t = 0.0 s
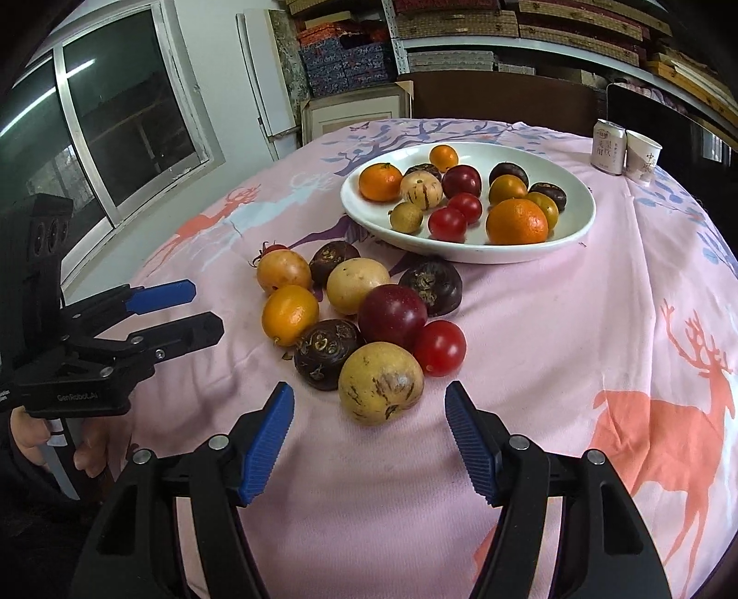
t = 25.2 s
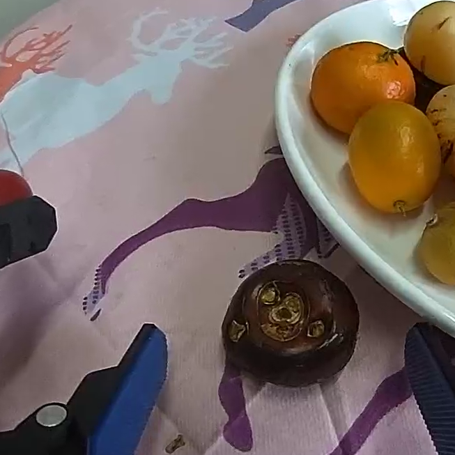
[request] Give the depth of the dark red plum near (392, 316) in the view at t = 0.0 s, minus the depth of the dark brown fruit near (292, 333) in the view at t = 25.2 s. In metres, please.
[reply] 0.025 m
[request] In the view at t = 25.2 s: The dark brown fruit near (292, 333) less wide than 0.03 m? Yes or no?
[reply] No
